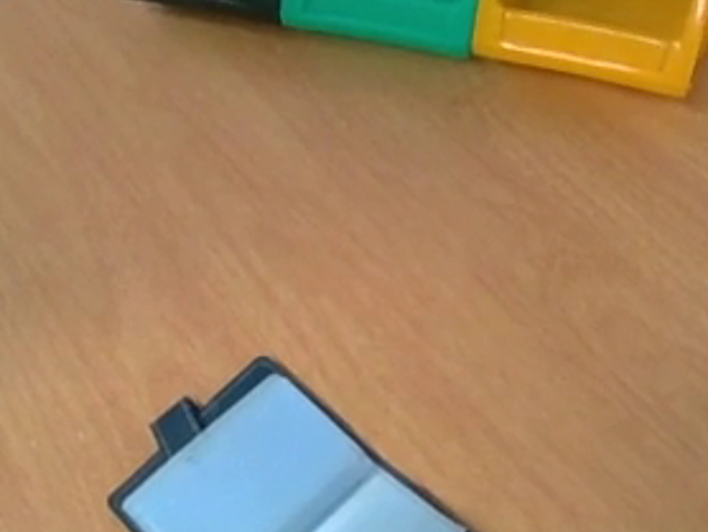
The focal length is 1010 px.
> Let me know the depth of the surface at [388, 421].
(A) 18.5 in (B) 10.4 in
(A)
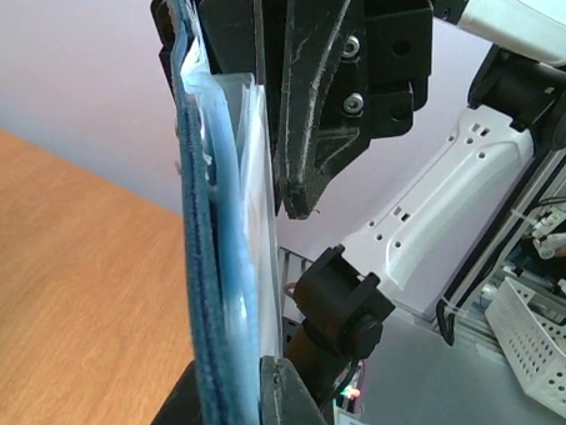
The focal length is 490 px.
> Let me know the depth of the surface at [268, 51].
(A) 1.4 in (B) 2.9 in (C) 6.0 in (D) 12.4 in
(C)
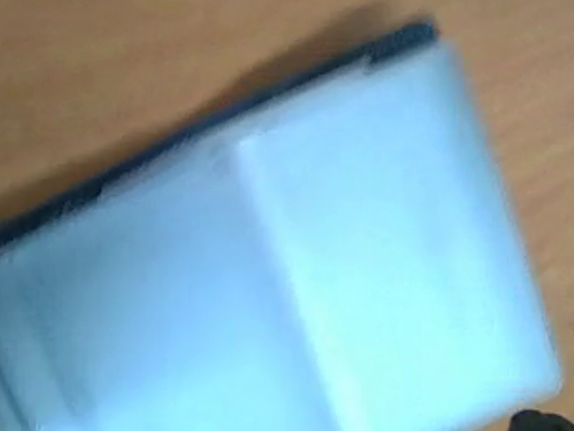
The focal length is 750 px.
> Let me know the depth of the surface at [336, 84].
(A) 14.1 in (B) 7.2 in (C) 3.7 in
(B)
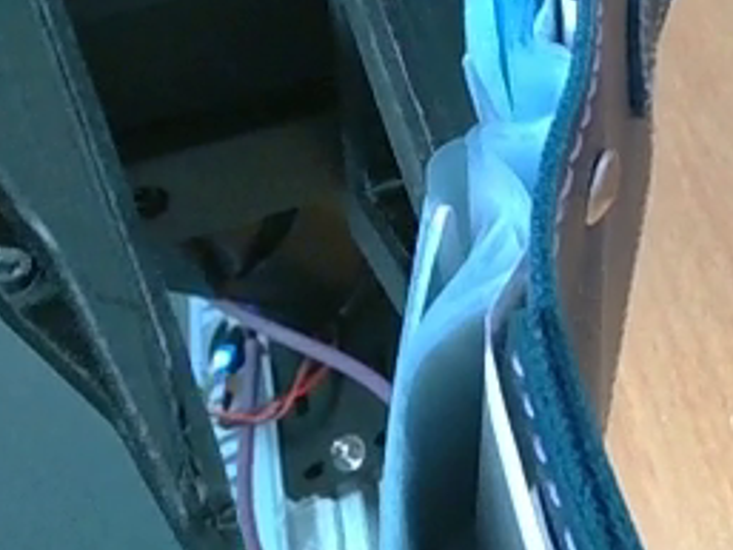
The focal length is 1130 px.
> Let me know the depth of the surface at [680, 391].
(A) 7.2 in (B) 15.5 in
(B)
